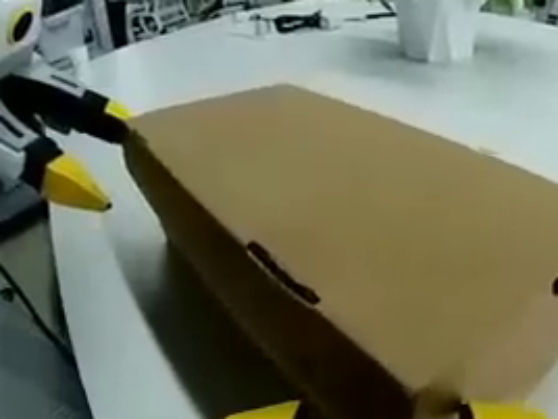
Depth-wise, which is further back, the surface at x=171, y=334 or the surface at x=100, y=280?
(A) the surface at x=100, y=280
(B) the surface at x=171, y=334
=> A
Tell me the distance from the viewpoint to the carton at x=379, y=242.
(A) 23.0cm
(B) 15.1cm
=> B
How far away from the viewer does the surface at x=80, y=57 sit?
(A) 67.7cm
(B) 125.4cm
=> B
